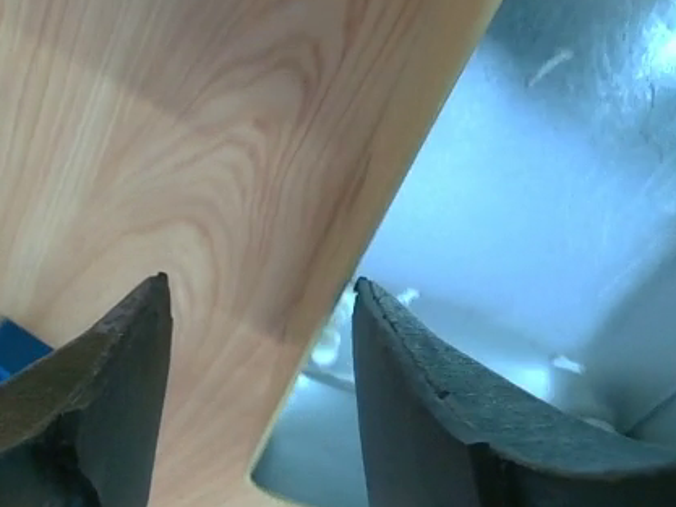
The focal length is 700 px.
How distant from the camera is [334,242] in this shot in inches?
7.72

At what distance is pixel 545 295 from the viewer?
199 mm

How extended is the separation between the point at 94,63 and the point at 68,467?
0.415 feet

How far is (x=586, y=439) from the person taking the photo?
7.4cm

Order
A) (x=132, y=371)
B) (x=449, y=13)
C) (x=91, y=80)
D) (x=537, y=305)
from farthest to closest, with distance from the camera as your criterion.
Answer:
1. (x=537, y=305)
2. (x=91, y=80)
3. (x=449, y=13)
4. (x=132, y=371)

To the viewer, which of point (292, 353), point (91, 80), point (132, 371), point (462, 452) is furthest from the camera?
point (292, 353)

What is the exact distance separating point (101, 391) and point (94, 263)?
15.0 centimetres

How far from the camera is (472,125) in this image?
6.39 inches

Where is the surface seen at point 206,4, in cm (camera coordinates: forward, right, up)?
(15.3, -3.0, 5.6)

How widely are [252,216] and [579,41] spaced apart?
0.10 metres

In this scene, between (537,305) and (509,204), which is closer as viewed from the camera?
(509,204)

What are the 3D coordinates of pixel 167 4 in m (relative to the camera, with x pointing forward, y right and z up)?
(0.154, -0.039, 0.057)

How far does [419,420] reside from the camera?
89 mm

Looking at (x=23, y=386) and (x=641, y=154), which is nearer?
(x=23, y=386)

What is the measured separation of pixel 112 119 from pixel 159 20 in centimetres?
3.5

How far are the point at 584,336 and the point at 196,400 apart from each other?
147 millimetres

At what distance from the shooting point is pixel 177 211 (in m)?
0.20

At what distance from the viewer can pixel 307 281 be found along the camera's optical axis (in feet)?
0.71

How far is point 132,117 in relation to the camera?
0.18 metres

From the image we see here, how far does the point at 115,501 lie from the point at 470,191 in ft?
0.38

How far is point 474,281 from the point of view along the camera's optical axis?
0.20 metres

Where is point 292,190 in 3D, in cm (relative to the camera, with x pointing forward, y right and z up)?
(19.0, -1.3, 1.7)

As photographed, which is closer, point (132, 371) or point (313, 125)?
point (132, 371)
